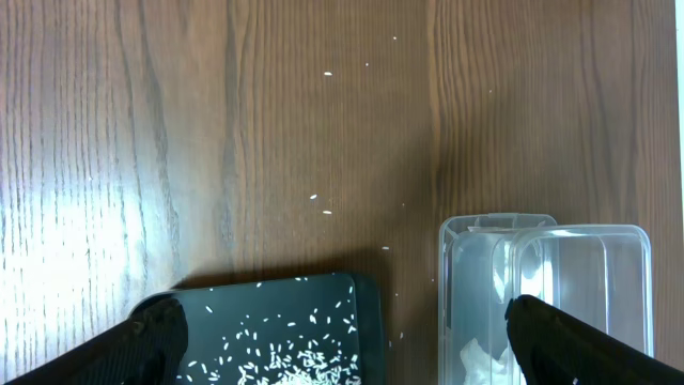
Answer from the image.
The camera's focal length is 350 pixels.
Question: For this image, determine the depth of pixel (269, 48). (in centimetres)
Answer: Approximately 30.5 centimetres

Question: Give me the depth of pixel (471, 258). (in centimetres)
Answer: Approximately 33.3 centimetres

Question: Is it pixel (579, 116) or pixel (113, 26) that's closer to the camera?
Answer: Pixel (113, 26)

